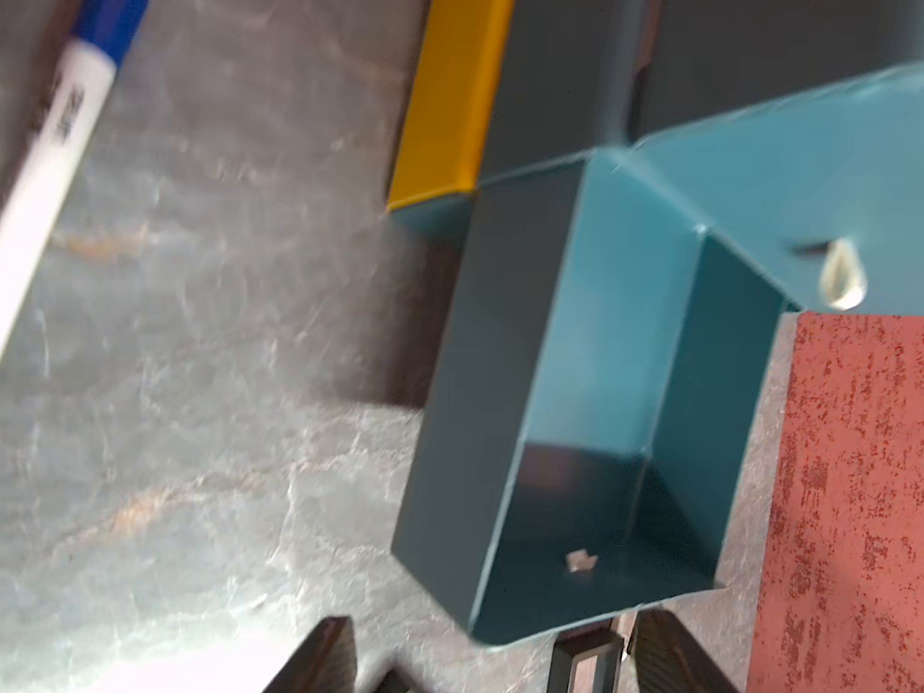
(1) In the approach direction, what's the distance between the fingertips and the yellow strip?
[1] 38.4 centimeters [2] 18.9 centimeters
Solution: [2] 18.9 centimeters
(2) Do you know how far the fingertips are from the blue cap at 115,3?
[1] 33.2 centimeters [2] 23.0 centimeters
Solution: [2] 23.0 centimeters
(3) Calculate the end-effector-frame translation, excluding approach, that aligns the gripper with the yellow strip.
[1] left by 1.6 centimeters and up by 8.9 centimeters [2] left by 1.6 centimeters and down by 8.9 centimeters
Solution: [1] left by 1.6 centimeters and up by 8.9 centimeters
